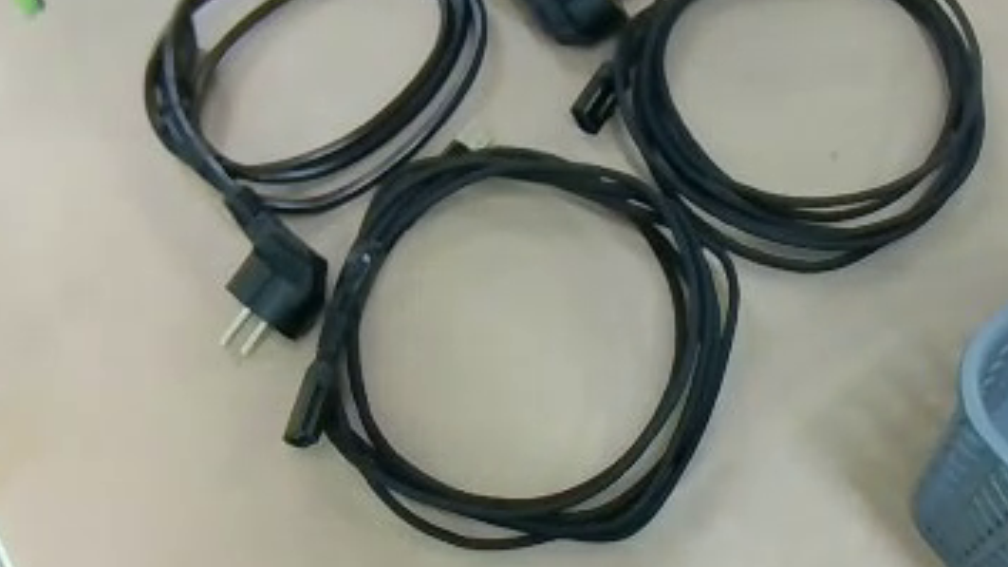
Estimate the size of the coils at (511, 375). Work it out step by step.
Physical span ≈ 16.0 cm
Endpoints: (443, 536), (600, 170)
Apparent span = √((600 - 443)² + (536 - 170)²) = 398 px
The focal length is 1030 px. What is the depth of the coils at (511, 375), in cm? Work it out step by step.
Depth = focal length × physical span / apparent span = 1030 × 16.0 / 398 = 41.4 cm
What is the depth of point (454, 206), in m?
0.43
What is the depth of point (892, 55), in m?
0.46
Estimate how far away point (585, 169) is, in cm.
41.9
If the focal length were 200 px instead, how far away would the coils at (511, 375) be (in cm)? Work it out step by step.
Depth = focal length × physical span / apparent span = 200 × 16.0 / 398 = 8.0 cm
